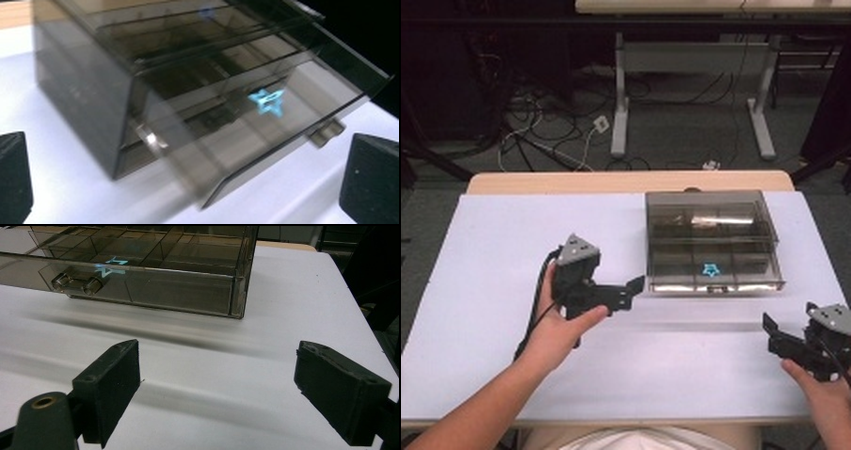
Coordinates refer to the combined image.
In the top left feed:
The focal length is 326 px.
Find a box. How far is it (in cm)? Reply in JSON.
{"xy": [95, 90], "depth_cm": 22.3}
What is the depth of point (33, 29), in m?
0.269
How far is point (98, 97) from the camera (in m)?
0.223
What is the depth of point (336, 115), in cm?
22.6
